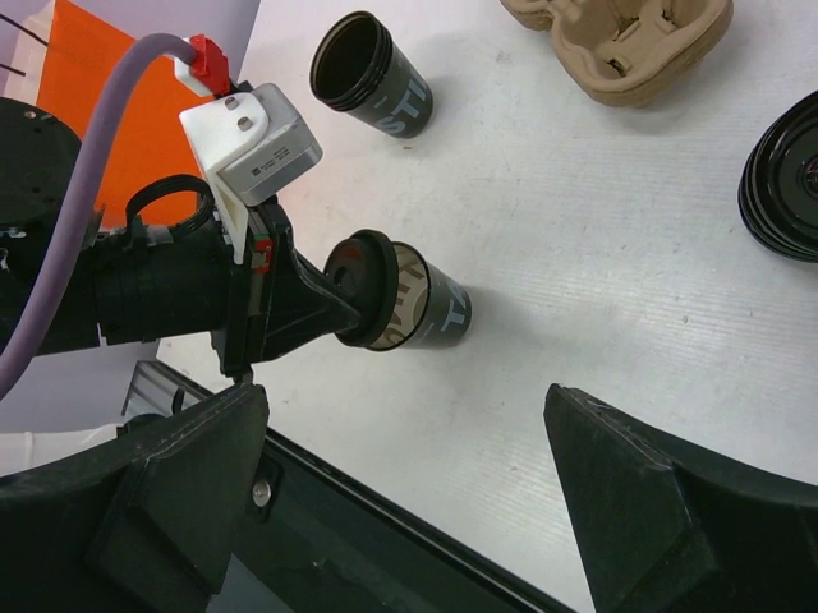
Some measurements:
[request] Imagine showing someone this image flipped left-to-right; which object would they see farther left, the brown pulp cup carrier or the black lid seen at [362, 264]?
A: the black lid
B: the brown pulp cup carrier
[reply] B
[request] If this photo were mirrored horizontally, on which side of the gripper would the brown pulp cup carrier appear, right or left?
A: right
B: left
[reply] B
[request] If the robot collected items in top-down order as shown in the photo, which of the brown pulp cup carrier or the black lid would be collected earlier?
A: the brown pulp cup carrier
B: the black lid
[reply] A
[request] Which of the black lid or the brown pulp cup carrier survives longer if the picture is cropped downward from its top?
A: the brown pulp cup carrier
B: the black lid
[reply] B
